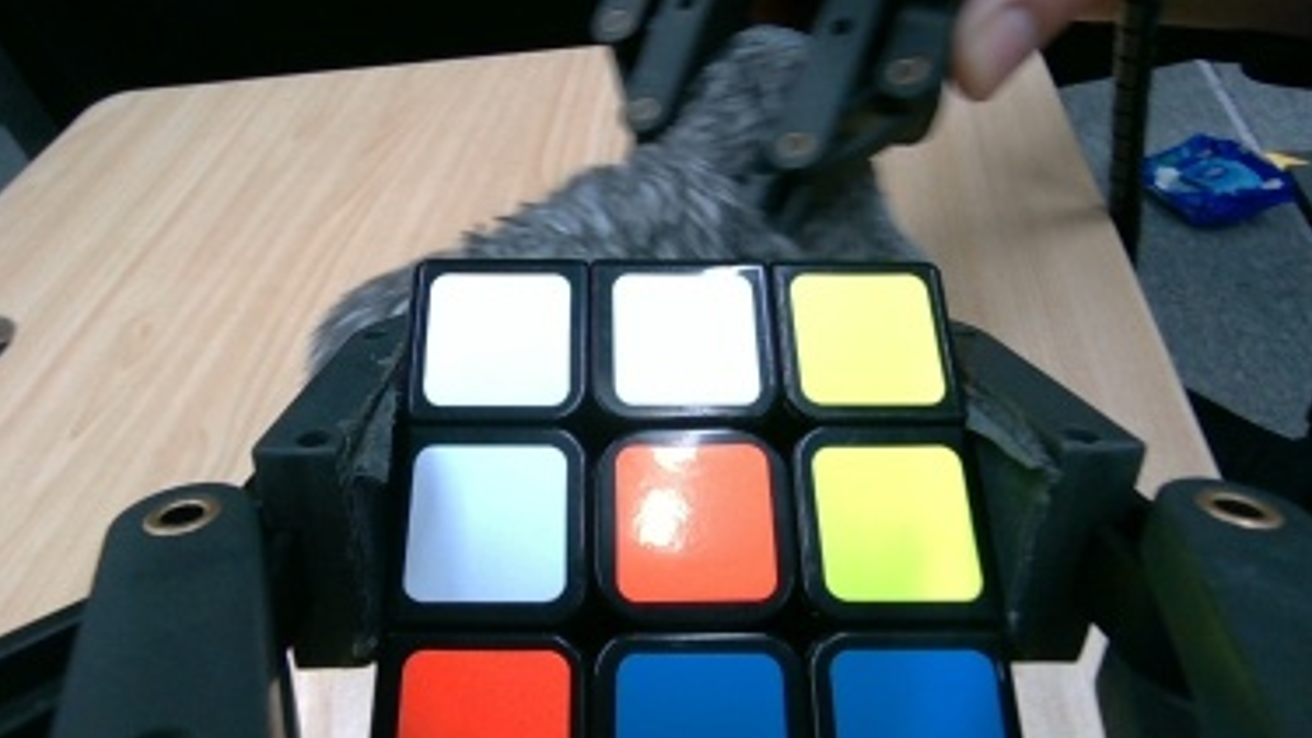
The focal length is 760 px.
Depth of the blue packet from the viewer? Round it. Reply in plain English.
The image puts the blue packet at a depth of 124 centimeters.
is the blue packet over 42 centimeters wide
Answer yes or no.
No.
What's the range from the camera to the cube? Round it. Reply in plain English.
The cube appears at a camera distance of 8 centimeters.
